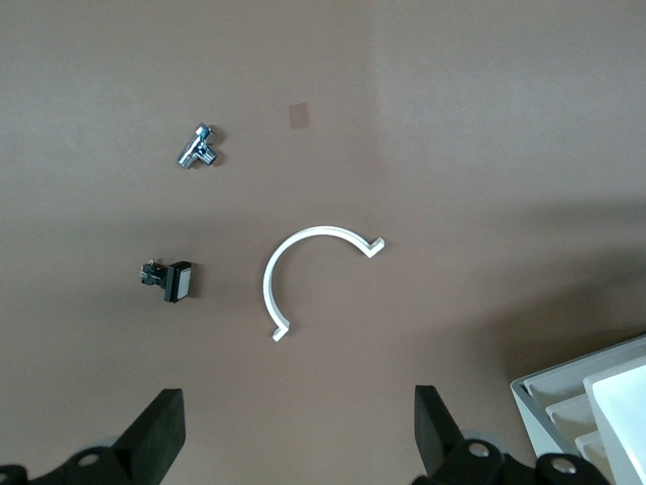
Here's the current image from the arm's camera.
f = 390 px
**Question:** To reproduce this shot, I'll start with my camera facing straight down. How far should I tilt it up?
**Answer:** 11 deg

